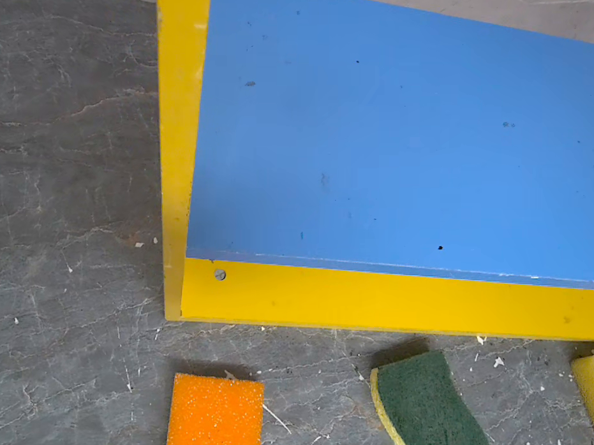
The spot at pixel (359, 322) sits 37.6 centimeters from the camera.
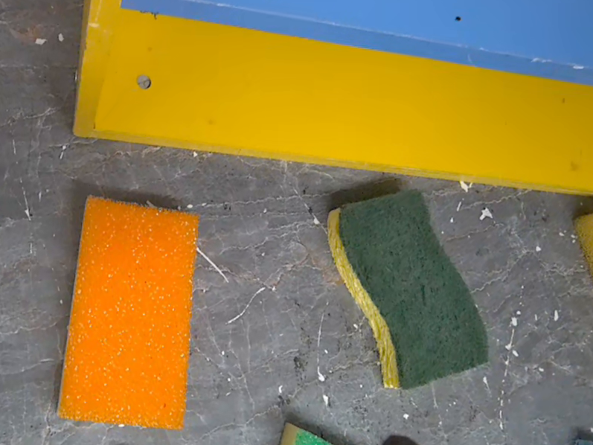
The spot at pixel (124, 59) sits 30.9 centimeters from the camera.
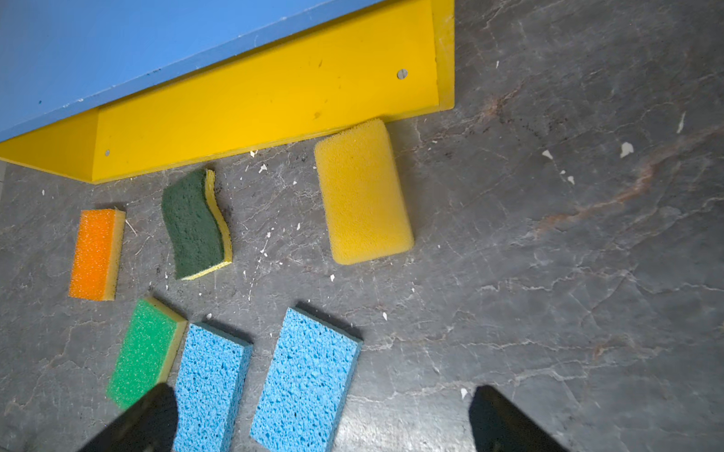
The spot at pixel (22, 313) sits 44.0 centimeters from the camera.
